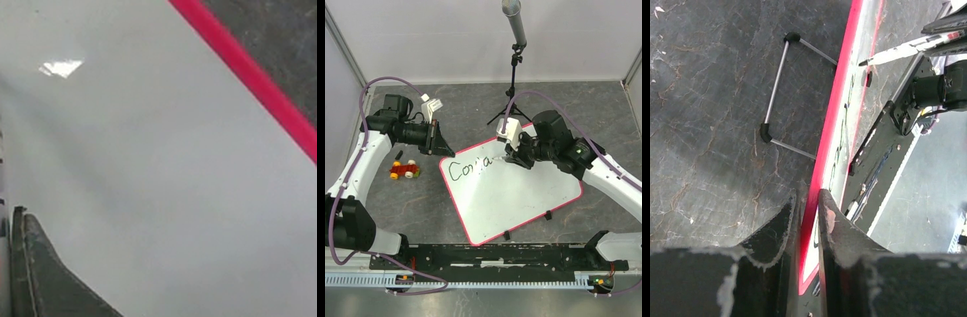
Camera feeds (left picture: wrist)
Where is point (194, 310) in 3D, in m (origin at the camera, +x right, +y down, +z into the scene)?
(0.010, 0.049, 0.207)

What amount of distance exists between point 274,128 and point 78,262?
0.242 ft

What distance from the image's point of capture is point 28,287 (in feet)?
0.305

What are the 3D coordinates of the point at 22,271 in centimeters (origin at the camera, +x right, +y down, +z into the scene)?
(-2.2, 1.9, 10.0)

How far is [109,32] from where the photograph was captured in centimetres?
17.6

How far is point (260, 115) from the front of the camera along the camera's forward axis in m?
0.181

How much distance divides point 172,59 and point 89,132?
0.033 metres

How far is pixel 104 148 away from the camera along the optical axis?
0.189 m

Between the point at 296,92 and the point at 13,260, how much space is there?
0.349 m

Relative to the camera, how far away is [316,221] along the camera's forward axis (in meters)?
0.191

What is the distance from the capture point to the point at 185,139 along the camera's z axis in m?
0.185

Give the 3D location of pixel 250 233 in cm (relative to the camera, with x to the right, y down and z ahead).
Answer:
(2.5, 2.2, 19.4)

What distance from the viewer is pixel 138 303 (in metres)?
0.208

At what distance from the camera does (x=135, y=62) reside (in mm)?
178

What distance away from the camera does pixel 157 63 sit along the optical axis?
0.178m
